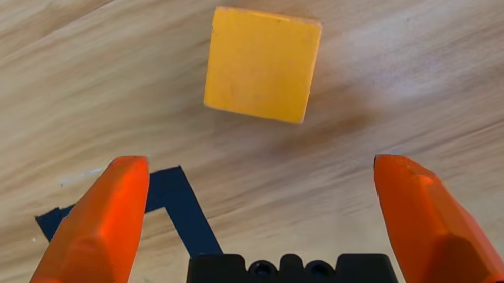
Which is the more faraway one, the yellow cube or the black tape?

the black tape

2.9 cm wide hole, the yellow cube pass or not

no

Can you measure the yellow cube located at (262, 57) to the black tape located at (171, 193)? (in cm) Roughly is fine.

around 10 cm

